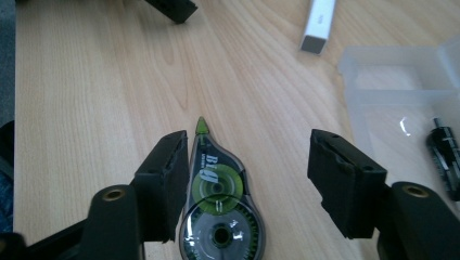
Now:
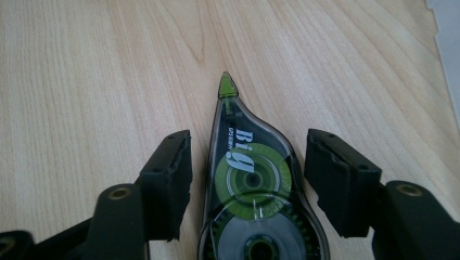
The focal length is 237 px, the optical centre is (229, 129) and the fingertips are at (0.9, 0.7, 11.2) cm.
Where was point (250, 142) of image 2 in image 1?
[215, 163]
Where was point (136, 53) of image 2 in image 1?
[139, 103]
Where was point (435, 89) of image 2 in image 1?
[343, 127]
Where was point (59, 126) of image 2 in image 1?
[82, 154]
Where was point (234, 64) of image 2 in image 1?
[208, 110]
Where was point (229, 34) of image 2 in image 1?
[205, 89]
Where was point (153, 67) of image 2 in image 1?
[151, 113]
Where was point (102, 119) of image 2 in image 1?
[114, 149]
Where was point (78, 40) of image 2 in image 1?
[98, 94]
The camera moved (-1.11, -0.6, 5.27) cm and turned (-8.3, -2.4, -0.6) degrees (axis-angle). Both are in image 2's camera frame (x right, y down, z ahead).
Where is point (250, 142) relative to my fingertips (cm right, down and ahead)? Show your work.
Same point in image 1: (215, 163)
Lens distortion: small
With the camera's turn undone = (215, 163) rotated by (8.3, 2.4, 0.6) degrees = (225, 128)
Disparity in x = 225 - 250 = -25 px
Pixels from centre = 225 - 229 = -4 px
Depth = (focal length · move right - pixels from centre · move ahead) / disparity = (237 · (-1.11) - (-4) · 5.27) / (-25) = (-263.07 - (-21.08)) / (-25) = -241.99 / (-25) = 9.7 cm
Right of the camera = (x - centre x) · depth / focal length = (250 - 229) · 9.7 / 237 = 0.9 cm
Down from the camera = (y - centre y) · depth / focal length = (142 - 129) · 9.7 / 237 = 0.5 cm
Offset = (right, down, depth) - fingertips = (0.9, 0.5, 9.7) - (0.9, 0.7, 11.2) = (0.0, -0.2, -1.5) cm
If I closed now, would that point be between the fingertips? yes
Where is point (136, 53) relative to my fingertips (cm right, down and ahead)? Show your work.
Same point in image 1: (139, 103)
Lens distortion: small
With the camera's turn undone = (139, 103) rotated by (8.3, 2.4, 0.6) degrees = (148, 67)
Disparity in y = 67 - 53 = 14 px
Pixels from centre = 67 - 129 = -62 px
Depth = (focal length · move down - pixels from centre · move ahead) / disparity = (237 · (-0.6) - (-62) · 5.27) / 14 = (-142.2 - (-326.74)) / 14 = 184.54 / 14 = 13.2 cm
Right of the camera = (x - centre x) · depth / focal length = (136 - 229) · 13.2 / 237 = -5.2 cm
Down from the camera = (y - centre y) · depth / focal length = (53 - 129) · 13.2 / 237 = -4.2 cm
Offset = (right, down, depth) - fingertips = (-5.2, -4.2, 13.2) - (0.9, 0.7, 11.2) = (-6.1, -4.9, 2.0) cm
If I closed now, would that point be between the fingertips? no
